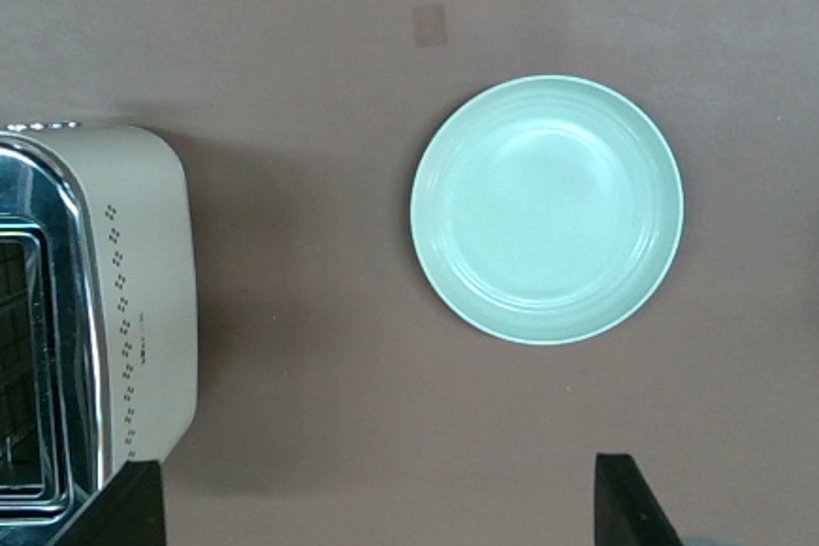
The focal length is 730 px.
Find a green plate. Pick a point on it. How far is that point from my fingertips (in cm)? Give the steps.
Where the fingertips would meet: at (383, 474), depth ~ 16.4 cm
Green plate: at (546, 194), depth ~ 54.5 cm
Ahead = object depth - fingertip depth = 54.5 - 16.4 = 38.1 cm
Right of the fingertips ~ 9.8 cm
Down from the fingertips ~ -6.5 cm
Straight-line distance = sqrt(ahead**2 + right**2 + down**2) = sqrt(38.1**2 + 9.8**2 + (-6.5)**2) = 39.9 cm
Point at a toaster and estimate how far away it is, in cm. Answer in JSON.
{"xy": [44, 226], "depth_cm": 36.7}
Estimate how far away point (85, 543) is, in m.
0.117
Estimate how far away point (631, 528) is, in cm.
12.1
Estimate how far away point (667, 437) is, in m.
0.578
